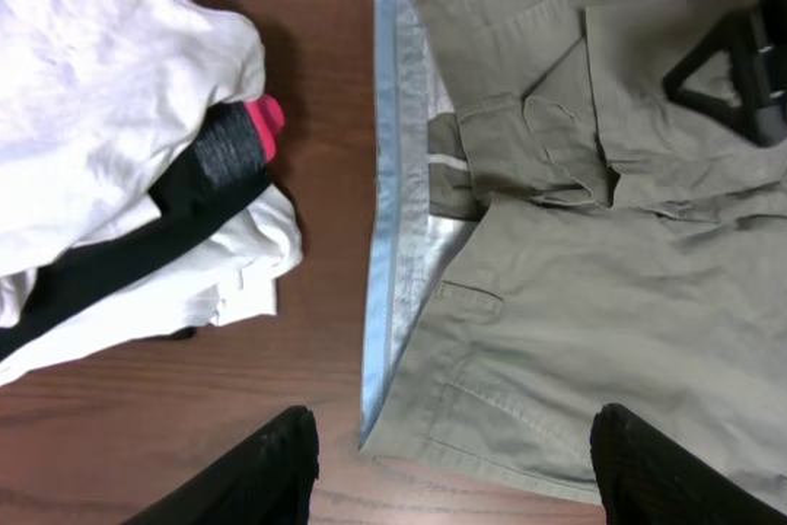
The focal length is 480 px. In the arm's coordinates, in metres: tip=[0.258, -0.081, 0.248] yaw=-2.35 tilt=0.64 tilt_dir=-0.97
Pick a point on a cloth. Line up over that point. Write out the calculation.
Cloth: at (118, 66)
Spot straight below the gripper: (405, 367)
Error right in the image ≈ -0.153 m
Error up in the image ≈ 0.155 m
Image right, in the arm's axes = (cos(yaw), sin(yaw)) = (cos(-2.35), sin(-2.35)) = (-0.703, -0.711)
Image up, in the arm's axes = (-sin(yaw), cos(yaw)) = (0.711, -0.703)
Move = error right * image right + error up * image up = -0.153 * (-0.703, -0.711) + 0.155 * (0.711, -0.703) = (0.218, 0.000) m
New position = tip + move = (0.258, -0.081) + (0.218, 0.000) = (0.476, -0.081) m
Distance to move = sqrt(0.218^2 + 0.000^2) = 0.218 m
Lined up already (within 0.02 m)? 0.218 >= 0.02, so no
